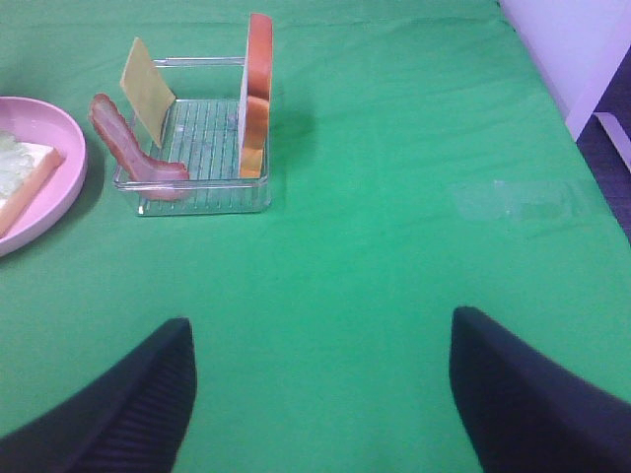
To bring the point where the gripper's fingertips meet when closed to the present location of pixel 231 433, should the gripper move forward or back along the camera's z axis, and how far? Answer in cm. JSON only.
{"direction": "forward", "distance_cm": 22.1}

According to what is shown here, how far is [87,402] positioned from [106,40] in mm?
654

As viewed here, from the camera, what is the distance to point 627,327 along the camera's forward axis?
0.400 m

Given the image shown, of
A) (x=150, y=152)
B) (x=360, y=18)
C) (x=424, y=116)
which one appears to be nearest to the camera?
(x=150, y=152)

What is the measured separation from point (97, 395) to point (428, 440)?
309 mm

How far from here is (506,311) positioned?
0.406 metres

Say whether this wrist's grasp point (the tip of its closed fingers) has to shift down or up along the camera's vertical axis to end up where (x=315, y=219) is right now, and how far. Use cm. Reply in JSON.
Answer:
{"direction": "up", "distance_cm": 3.1}

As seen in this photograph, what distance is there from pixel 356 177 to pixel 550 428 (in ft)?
1.404

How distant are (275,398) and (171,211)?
0.661 feet

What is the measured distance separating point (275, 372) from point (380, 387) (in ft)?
0.256

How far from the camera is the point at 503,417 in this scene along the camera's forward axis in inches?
3.66

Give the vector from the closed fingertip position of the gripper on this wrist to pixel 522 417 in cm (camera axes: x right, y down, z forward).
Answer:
(3.5, 0.3, -3.5)

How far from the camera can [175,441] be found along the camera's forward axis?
0.342ft

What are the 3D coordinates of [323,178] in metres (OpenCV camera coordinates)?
(0.009, -0.040, 0.496)

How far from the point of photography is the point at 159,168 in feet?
1.554

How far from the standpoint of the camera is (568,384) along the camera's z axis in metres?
0.082

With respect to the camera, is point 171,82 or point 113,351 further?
point 171,82

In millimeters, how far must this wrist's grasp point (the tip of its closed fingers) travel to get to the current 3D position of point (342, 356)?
269

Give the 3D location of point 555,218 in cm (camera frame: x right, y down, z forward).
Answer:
(22.7, -0.1, 47.0)

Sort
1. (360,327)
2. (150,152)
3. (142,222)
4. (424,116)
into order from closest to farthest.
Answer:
(360,327) → (142,222) → (150,152) → (424,116)

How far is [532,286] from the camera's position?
42.2cm

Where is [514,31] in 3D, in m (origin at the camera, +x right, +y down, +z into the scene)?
(0.270, -0.256, 0.677)

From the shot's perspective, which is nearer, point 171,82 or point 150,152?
point 150,152

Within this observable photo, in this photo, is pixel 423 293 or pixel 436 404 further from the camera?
pixel 423 293

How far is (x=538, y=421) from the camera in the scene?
3.12 inches

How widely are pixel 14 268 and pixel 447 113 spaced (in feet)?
1.505

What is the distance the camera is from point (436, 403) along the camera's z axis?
0.358m
